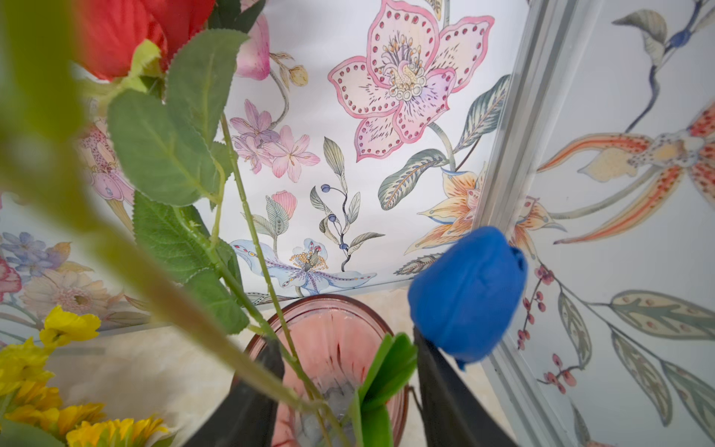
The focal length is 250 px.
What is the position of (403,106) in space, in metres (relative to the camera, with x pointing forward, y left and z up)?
(0.287, -0.062, 0.116)

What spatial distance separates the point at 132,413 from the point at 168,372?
50mm

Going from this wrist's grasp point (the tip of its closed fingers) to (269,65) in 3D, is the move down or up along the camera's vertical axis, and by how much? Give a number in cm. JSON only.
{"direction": "up", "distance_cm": 18.9}

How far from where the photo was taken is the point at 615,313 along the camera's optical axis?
0.236m

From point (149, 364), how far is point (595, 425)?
573 millimetres

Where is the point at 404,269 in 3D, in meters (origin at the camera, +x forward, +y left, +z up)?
(0.447, -0.100, -0.091)

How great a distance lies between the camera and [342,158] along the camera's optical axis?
1.029 ft

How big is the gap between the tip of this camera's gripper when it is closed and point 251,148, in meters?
0.259

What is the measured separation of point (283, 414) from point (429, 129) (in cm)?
29.5

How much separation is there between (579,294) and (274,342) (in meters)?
0.332

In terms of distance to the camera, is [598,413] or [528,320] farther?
[528,320]

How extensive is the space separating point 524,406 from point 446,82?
0.378 meters

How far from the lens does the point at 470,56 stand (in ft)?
0.874

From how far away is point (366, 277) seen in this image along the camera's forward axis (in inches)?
17.57

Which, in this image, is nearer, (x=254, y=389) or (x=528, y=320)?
(x=254, y=389)

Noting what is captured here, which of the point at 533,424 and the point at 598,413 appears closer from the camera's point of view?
the point at 598,413

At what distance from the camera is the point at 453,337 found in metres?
0.076

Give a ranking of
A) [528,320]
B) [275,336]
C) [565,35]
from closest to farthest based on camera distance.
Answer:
[275,336], [565,35], [528,320]

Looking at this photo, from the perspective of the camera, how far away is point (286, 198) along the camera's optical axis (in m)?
0.336

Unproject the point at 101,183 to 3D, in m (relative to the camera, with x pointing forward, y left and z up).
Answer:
(0.293, 0.291, 0.034)

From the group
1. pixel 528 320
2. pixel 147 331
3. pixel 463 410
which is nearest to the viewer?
pixel 463 410

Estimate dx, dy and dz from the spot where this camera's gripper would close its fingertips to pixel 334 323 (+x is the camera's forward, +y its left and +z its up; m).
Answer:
(0.079, 0.011, -0.021)

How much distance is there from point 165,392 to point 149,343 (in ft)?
0.311

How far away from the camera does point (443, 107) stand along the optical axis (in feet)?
0.964

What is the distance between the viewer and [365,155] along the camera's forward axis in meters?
0.315

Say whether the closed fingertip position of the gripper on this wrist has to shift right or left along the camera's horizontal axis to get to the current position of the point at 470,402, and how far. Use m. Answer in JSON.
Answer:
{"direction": "right", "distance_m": 0.030}

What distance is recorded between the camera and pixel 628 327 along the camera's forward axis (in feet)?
0.742
